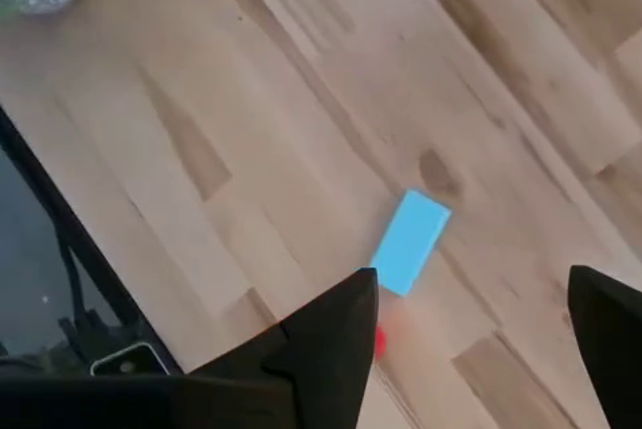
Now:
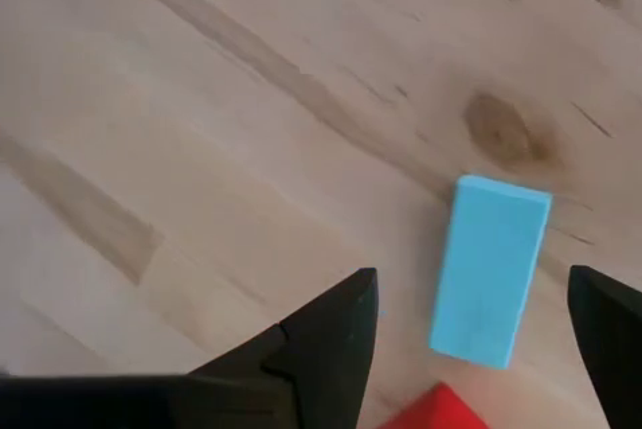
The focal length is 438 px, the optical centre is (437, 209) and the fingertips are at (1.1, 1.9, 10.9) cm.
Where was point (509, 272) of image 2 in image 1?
[418, 243]
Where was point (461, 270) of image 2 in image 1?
[394, 235]
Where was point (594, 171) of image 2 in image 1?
[475, 206]
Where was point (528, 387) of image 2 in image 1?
[414, 315]
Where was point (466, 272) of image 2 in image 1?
[397, 237]
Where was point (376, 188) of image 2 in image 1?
[364, 183]
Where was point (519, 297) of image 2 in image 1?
[419, 257]
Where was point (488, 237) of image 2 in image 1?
[413, 222]
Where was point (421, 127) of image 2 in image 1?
[397, 159]
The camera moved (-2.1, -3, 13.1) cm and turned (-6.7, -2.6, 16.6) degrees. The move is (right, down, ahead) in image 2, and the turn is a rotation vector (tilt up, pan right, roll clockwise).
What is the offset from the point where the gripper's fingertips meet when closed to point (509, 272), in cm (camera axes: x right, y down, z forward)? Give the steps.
Match in image 1: (418, 243)
Lens distortion: small
Corrected for the turn = (418, 243) rotated by (6.7, 2.6, -16.6) degrees = (441, 194)
Parallax in y = 194 - 272 = -78 px
Pixels from centre = 194 - 209 = -15 px
Depth = (focal length × move down - pixels from centre × move ahead) / parallax = (438 × (-3) - (-15) × 13.1) / (-78) = (-1314 - (-196.5)) / (-78) = -1117.5 / (-78) = 14.3 cm
Right of the camera = (x - centre x) × depth / focal length = (509 - 437) × 14.3 / 438 = 2.4 cm
Down from the camera = (y - centre y) × depth / focal length = (272 - 209) × 14.3 / 438 = 2.1 cm
From the fingertips = (right, down, depth) - fingertips = (2.4, 2.1, 14.3) - (1.1, 1.9, 10.9) = (1.3, 0.2, 3.4) cm
Would closing now pinch that exact spot? no
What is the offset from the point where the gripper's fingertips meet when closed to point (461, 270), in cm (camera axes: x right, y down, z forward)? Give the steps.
Match in image 1: (394, 235)
Lens distortion: small
Corrected for the turn = (394, 235) rotated by (6.7, 2.6, -16.6) degrees = (416, 193)
Parallax in y = 193 - 270 = -77 px
Pixels from centre = 193 - 209 = -16 px
Depth = (focal length × move down - pixels from centre × move ahead) / parallax = (438 × (-3) - (-16) × 13.1) / (-77) = (-1314 - (-209.6)) / (-77) = -1104.4 / (-77) = 14.3 cm
Right of the camera = (x - centre x) × depth / focal length = (461 - 437) × 14.3 / 438 = 0.8 cm
Down from the camera = (y - centre y) × depth / focal length = (270 - 209) × 14.3 / 438 = 2.0 cm
From the fingertips = (right, down, depth) - fingertips = (0.8, 2.0, 14.3) - (1.1, 1.9, 10.9) = (-0.3, 0.1, 3.4) cm
Would closing now pinch that exact spot? no
